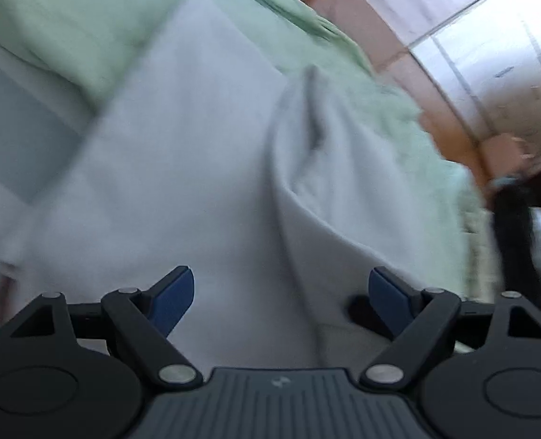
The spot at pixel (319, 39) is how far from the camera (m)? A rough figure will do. 0.49 metres
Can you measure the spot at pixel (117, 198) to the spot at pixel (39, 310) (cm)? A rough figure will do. 11 centimetres
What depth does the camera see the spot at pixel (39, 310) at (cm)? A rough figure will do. 8 centimetres
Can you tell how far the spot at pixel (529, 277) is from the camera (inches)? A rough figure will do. 19 inches
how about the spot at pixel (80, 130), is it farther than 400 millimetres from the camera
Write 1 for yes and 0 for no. 0
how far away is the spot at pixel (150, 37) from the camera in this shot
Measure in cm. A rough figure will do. 24 centimetres
